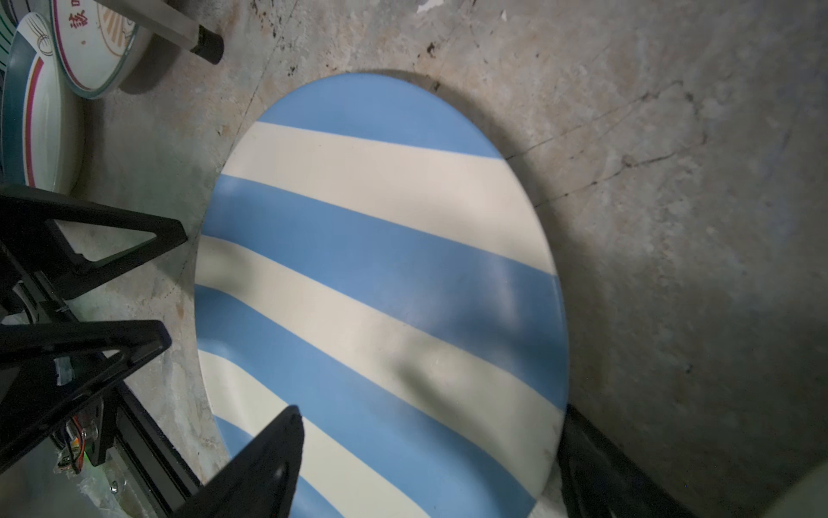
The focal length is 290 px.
Operator: to bring the cream doodled plate at (101, 44) to the striped plate at (381, 306), closer to camera or farther from camera? Return JSON.
Robot: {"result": "closer"}
Operator: which way must the cream doodled plate at (101, 44) travel sideways to end up centred in the photo? Return JSON.
Robot: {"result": "right"}
Operator: Horizontal position check: is the cream doodled plate at (101, 44) right or left of the striped plate at (381, 306) in the image? Return JSON.
Robot: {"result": "left"}
Operator: If the robot picked up the cream doodled plate at (101, 44), which way would it have to carry it in the image to reach the striped plate at (381, 306), down or up? Return JSON.
Robot: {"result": "down"}
